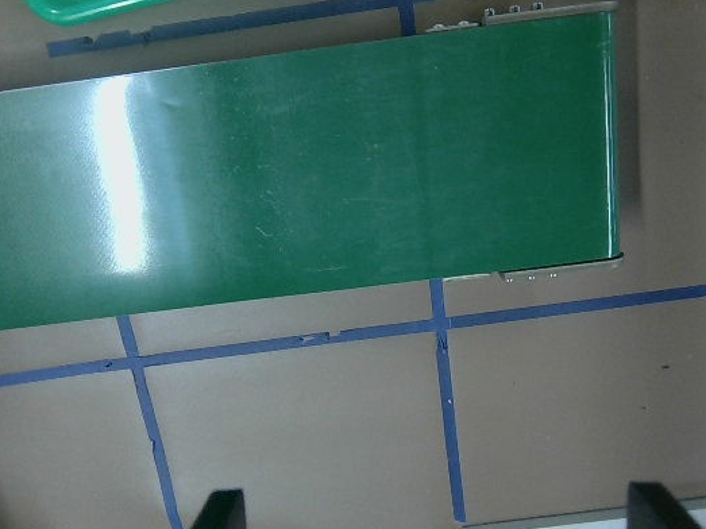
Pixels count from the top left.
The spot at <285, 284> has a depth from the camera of 407 millimetres.
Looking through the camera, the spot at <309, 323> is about 494 millimetres away.
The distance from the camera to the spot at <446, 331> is 489 millimetres.
